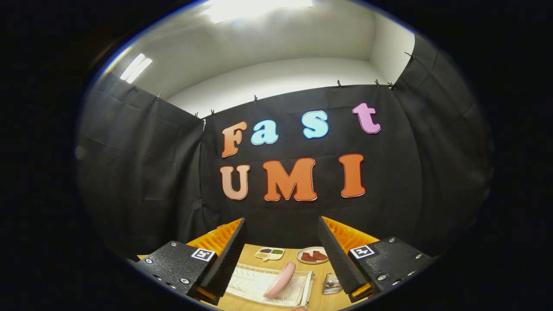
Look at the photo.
Prompt: Distance of point (239, 201) relative to point (230, 115)? (Unit: inches) Tell me briefly.
Response: It's about 32.7 inches.

Prompt: How far do you reckon point (321, 141) is from point (283, 261)? (Unit: inches) Tell me briefly.
Response: Close to 32.1 inches.

Prompt: camera distance: point (230, 115) less than point (283, 261)? Return a boolean.
Response: False

Prompt: Give me the direct distance from point (323, 177) to point (384, 133). (Unit: inches) Tell me briefly.
Response: Roughly 20.9 inches in a straight line.

Prompt: What distance separates point (321, 141) from the camera? (Unit: inches) Tell me briefly.
Response: About 33.0 inches.

Prompt: At what distance from the camera does point (239, 201) appear? (Unit: inches) Tell me briefly.
Response: I'd estimate 36.1 inches.

Prompt: Which one is closer up, point (201, 159) or point (323, 177)? Tell me briefly.
Response: Point (323, 177) is closer.

Prompt: Tell me the distance from the viewpoint to point (384, 133). (Unit: inches) Tell me briefly.
Response: That's 28.3 inches.

